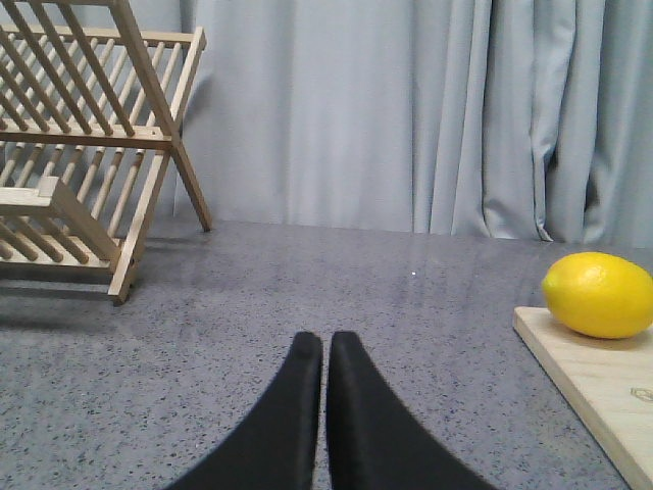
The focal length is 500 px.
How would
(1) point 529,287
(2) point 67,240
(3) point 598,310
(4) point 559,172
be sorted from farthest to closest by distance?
(4) point 559,172
(1) point 529,287
(2) point 67,240
(3) point 598,310

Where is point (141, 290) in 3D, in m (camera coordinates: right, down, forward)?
(-0.181, 0.064, 0.492)

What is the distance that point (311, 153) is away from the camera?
776 mm

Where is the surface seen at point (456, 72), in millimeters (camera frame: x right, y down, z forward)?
(182, -212, 708)

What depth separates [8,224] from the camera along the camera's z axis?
0.419 meters

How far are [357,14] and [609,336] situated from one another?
52.9cm

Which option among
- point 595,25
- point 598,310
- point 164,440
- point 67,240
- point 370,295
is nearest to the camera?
point 164,440

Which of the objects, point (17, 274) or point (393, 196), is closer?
point (17, 274)

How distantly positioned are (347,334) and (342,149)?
2.191 feet

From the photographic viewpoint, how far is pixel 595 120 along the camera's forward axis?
0.708 m

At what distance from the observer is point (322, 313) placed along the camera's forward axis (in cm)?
45.7

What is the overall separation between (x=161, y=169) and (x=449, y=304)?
328mm

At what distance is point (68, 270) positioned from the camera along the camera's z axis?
453 mm

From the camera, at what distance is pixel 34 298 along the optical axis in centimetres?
46.0

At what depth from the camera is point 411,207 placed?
777 millimetres

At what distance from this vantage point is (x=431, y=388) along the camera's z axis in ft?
1.126

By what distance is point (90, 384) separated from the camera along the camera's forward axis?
329mm

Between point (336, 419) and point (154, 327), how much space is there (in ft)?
1.165

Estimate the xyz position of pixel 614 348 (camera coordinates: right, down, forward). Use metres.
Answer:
(0.213, 0.092, 0.377)

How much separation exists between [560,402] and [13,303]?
1.469ft

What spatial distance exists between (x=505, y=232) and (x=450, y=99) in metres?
0.220

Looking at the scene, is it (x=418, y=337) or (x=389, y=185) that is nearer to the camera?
(x=418, y=337)

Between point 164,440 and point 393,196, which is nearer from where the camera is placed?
point 164,440
